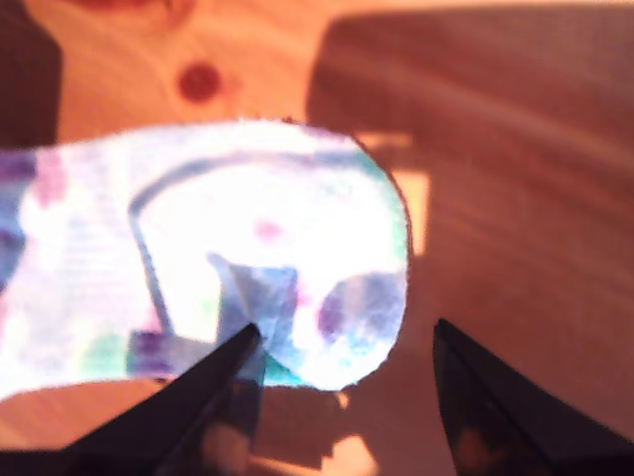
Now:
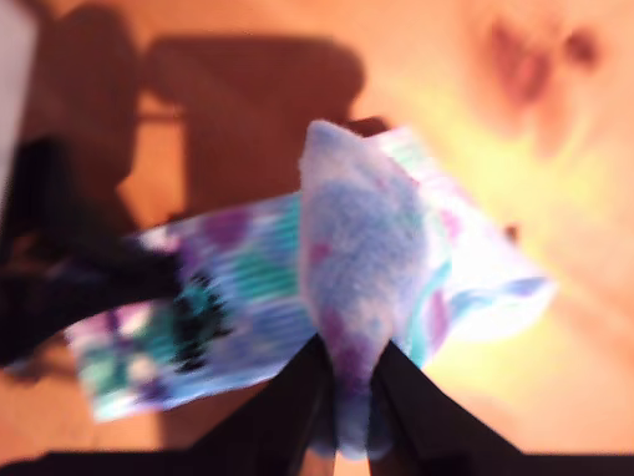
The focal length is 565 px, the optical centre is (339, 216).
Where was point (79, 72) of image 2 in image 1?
out of view
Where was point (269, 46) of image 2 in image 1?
out of view
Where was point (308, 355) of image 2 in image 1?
on the gripper
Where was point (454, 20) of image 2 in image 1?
out of view
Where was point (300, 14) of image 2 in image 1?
out of view
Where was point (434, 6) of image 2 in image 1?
out of view
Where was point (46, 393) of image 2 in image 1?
out of view
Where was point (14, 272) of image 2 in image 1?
out of view
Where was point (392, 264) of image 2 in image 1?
moved
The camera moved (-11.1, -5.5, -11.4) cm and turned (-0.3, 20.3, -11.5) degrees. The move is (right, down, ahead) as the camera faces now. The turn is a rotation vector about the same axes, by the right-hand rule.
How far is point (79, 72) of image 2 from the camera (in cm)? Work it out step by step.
Same point in image 1: out of view, so can't triangulate
Depth: about 25.3 cm
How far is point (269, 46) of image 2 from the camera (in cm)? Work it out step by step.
Same point in image 1: out of view, so can't triangulate
Depth: about 25.0 cm
